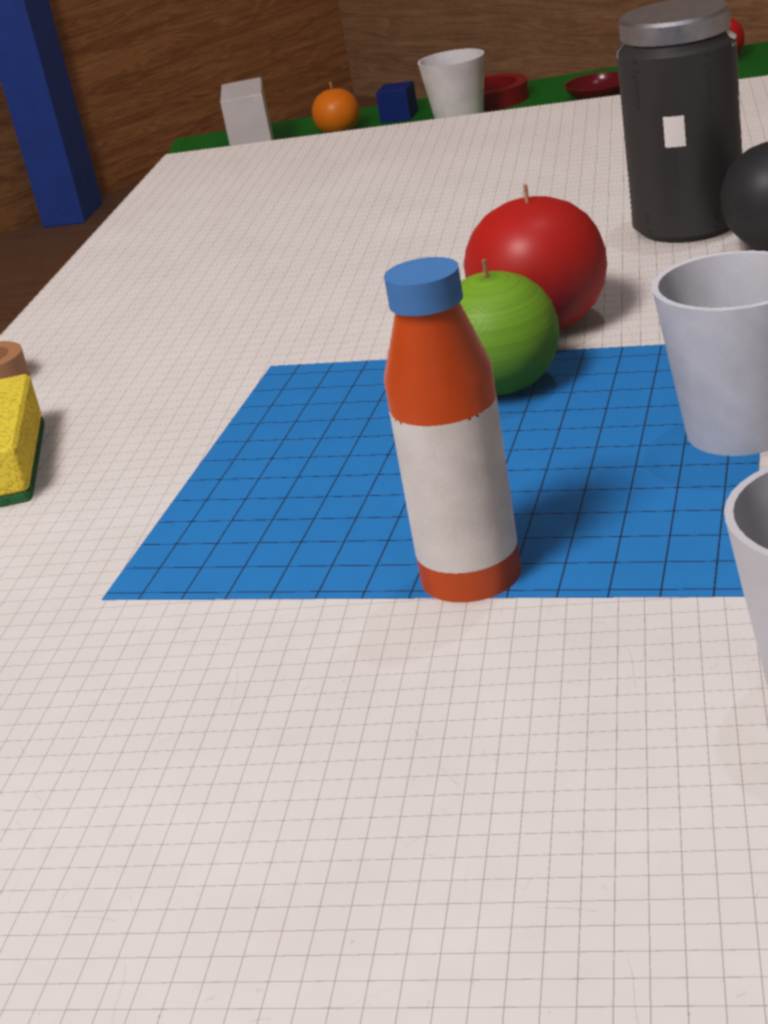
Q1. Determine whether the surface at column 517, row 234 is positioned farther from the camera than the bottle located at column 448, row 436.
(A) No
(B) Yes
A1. B

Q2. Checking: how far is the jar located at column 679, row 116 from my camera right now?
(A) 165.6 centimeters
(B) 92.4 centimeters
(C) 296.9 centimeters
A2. B

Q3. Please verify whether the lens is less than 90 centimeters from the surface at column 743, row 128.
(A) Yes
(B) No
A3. B

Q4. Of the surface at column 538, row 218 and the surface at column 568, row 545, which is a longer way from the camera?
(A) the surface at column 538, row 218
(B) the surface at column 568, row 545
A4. A

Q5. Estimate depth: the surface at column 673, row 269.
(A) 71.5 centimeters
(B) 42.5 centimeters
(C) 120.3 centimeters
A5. A

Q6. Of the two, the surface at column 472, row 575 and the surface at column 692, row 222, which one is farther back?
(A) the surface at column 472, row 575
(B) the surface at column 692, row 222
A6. B

